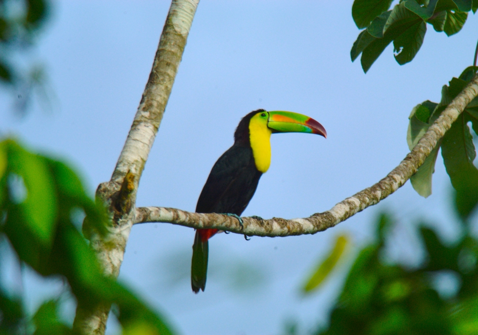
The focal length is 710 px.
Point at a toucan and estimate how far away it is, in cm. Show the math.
Position in the image: (241, 175)
Endpoints: (190, 284), (281, 112)
Span in the image = √((281 − 190)² + (284 − 112)²) = 195 px
Actual span ≈ 45.0 cm
Distance from the camera = focal length × actual span ÷ span in the image = 710 × 45.0 ÷ 195 = 163.8 cm
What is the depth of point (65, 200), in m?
0.697
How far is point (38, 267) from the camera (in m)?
0.689
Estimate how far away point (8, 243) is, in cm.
68.7
